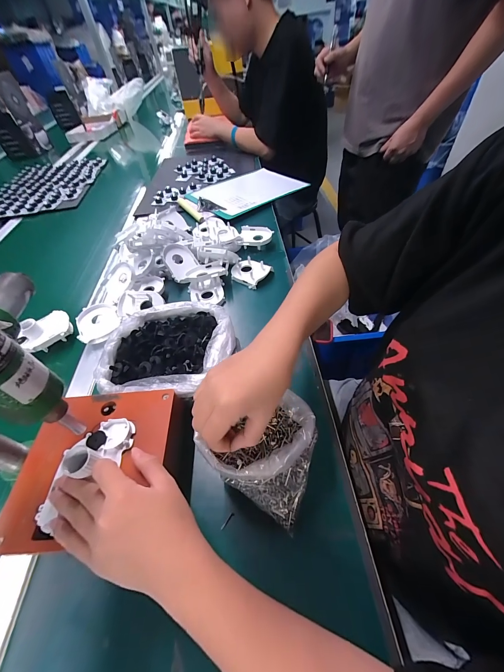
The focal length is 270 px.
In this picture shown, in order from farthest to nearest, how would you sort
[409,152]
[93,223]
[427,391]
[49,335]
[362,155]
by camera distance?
1. [93,223]
2. [362,155]
3. [409,152]
4. [49,335]
5. [427,391]

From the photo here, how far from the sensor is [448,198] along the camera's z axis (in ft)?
0.747

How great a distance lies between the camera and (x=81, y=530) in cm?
22.6

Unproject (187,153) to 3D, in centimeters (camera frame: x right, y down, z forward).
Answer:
(-25.2, -71.5, 105.4)

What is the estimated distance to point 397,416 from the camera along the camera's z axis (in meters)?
0.259

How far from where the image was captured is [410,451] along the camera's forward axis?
22.6 cm

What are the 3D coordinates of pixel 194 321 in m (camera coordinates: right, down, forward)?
(-0.094, -0.024, 0.441)

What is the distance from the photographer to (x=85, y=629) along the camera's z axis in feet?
0.825

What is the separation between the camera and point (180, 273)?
542 mm

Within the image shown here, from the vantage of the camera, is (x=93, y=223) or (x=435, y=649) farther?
(x=93, y=223)

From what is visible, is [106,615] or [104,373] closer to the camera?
[106,615]

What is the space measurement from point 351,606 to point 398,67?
0.941m

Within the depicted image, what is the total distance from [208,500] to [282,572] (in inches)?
3.98

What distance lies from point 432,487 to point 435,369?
89mm

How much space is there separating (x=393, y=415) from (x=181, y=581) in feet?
0.747

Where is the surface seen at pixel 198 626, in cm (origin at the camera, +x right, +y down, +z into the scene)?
(-3.8, 20.8, 19.3)

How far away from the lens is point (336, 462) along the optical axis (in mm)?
321

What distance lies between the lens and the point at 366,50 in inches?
26.02

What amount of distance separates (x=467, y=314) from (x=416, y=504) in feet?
0.529

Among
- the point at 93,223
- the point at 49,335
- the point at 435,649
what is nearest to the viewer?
the point at 435,649

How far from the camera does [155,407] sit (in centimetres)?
31.4

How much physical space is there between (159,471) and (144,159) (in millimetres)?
2070

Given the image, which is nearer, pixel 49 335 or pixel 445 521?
pixel 445 521
